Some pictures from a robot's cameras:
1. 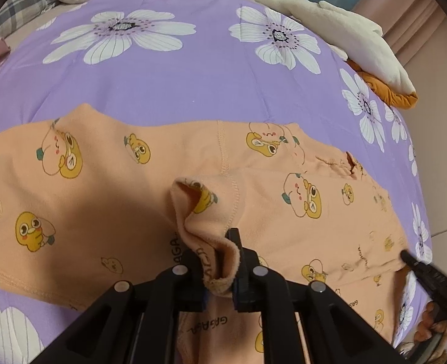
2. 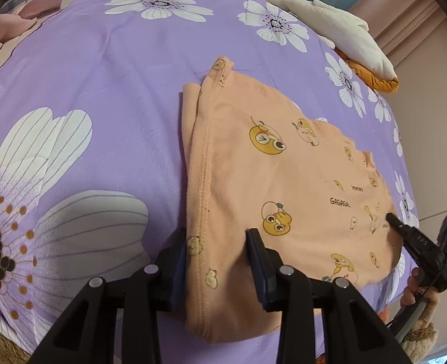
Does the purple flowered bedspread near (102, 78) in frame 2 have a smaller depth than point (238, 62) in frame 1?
Yes.
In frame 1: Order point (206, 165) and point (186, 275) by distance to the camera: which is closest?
Point (186, 275).
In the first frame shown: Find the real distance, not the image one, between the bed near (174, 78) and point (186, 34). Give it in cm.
14.6 centimetres.
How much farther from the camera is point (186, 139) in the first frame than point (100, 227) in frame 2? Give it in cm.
4.9 centimetres.
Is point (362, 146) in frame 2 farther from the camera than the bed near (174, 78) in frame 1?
Yes.
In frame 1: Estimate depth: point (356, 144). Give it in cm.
27.6 centimetres.
